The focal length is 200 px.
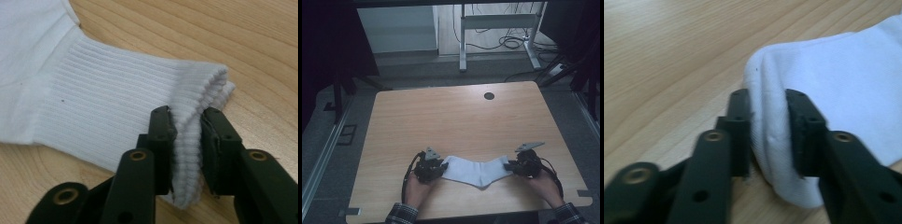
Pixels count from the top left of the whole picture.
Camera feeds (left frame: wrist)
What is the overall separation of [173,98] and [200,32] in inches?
2.46

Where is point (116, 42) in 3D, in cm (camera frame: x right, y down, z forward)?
(-2.4, -5.1, 15.1)

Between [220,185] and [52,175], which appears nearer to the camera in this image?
[220,185]

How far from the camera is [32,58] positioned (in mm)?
162

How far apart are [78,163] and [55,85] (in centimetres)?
5.5

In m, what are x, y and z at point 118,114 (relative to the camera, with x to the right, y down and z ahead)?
(-0.016, 0.001, 0.115)

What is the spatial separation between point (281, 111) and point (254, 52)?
4.1 cm

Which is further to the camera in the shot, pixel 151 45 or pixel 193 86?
pixel 151 45

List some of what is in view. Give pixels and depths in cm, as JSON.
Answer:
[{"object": "sock", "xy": [63, 93], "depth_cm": 13.5}]

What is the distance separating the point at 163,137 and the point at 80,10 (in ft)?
0.49

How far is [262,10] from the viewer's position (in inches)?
5.12

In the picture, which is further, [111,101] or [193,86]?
[111,101]

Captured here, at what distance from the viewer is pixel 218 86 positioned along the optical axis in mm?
97

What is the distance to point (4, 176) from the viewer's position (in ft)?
0.45

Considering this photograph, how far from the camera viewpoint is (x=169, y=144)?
7.4 cm

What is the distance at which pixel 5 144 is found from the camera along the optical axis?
0.14 meters

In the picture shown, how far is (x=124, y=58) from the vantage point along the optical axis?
0.431 ft

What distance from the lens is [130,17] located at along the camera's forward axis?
0.16 metres
